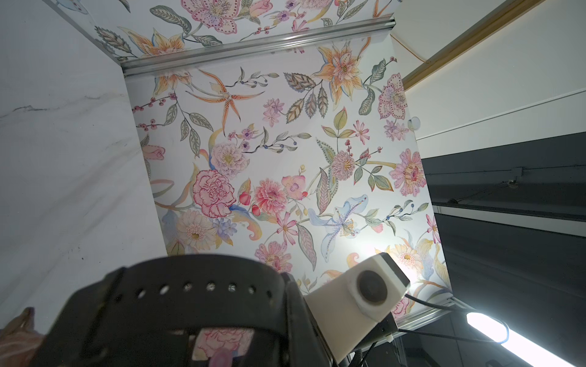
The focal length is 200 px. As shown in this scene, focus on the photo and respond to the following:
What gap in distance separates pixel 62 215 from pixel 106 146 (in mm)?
186

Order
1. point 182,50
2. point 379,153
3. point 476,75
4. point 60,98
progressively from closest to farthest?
point 60,98 → point 182,50 → point 379,153 → point 476,75

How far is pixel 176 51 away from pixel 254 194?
0.50 metres

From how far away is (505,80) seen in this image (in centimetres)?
136.4

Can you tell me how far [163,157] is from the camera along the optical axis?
66.8 centimetres

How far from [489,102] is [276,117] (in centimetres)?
172.5

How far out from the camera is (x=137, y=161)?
1.819 ft

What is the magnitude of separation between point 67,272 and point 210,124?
49.8 centimetres

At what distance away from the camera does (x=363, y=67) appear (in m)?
0.79

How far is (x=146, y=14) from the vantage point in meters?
0.52

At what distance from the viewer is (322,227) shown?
0.74m

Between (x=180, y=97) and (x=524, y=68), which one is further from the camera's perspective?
(x=524, y=68)

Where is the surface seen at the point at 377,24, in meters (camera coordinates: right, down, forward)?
(0.327, -0.542, 0.772)

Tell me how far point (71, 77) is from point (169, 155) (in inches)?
11.78

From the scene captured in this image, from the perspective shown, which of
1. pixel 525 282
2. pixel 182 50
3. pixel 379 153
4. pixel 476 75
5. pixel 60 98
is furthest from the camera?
pixel 525 282

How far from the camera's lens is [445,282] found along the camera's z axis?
0.80 metres

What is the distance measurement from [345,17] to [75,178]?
0.85 m

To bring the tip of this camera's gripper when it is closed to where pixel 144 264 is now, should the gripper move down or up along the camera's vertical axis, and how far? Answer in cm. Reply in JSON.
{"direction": "up", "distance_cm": 2.5}

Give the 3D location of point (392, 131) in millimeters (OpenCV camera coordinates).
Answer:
(395, -172, 792)

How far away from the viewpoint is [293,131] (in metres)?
0.74

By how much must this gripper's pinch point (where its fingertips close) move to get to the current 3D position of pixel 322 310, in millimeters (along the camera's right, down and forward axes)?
(26, 50, 72)

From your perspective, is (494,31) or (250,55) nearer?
(250,55)

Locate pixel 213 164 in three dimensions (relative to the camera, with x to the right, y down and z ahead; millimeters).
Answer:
(-258, -48, 691)

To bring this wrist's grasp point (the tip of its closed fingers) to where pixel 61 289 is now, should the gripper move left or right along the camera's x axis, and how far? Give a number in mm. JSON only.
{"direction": "left", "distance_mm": 321}

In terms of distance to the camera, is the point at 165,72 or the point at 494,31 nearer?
the point at 165,72

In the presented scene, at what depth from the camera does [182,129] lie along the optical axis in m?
0.68

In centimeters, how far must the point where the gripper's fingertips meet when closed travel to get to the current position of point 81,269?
40.9
